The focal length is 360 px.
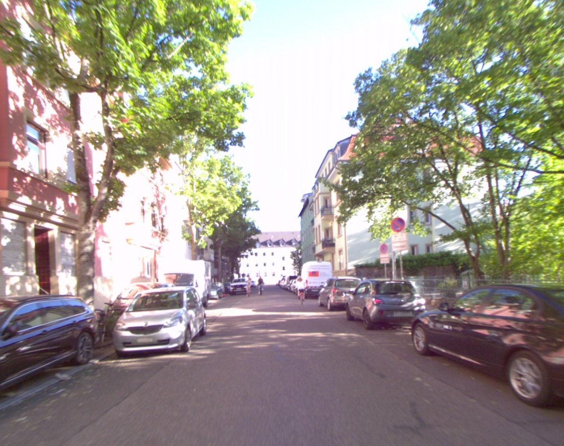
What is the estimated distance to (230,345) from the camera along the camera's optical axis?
8.92 m

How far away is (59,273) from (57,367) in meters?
8.37

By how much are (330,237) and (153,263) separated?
67.0 feet

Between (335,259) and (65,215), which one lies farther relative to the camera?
(335,259)

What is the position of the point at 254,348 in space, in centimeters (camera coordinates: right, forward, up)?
(-68, 829, -303)

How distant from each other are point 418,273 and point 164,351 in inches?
966

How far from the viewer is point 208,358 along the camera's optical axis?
24.7 ft

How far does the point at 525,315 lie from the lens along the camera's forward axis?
164 inches

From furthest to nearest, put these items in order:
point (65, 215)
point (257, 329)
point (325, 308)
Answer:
1. point (325, 308)
2. point (65, 215)
3. point (257, 329)

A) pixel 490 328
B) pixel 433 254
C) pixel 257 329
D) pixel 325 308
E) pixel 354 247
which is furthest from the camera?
pixel 354 247

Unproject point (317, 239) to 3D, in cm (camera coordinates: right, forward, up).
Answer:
(420, 4327, -207)

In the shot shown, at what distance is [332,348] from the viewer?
7.92 m

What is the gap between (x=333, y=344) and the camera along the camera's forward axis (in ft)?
27.9

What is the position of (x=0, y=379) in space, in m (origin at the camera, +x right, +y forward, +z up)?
(-4.00, 4.76, -2.20)

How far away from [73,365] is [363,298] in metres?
7.62

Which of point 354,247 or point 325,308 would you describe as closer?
point 325,308

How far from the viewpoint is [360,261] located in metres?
31.4

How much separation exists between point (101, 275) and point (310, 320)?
33.0 ft

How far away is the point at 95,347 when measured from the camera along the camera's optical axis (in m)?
7.55

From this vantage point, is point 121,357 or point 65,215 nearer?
point 121,357

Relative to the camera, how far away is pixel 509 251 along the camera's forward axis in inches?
471

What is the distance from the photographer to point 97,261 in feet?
53.5

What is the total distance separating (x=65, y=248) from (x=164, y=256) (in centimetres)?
1397
